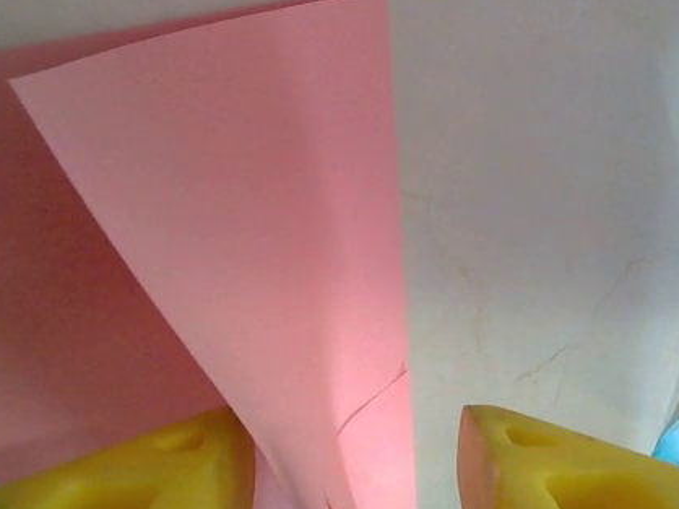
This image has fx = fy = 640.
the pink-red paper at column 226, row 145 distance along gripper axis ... 4.2 centimetres
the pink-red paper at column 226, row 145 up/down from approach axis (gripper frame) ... up: 3.0 centimetres
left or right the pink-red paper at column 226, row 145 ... left
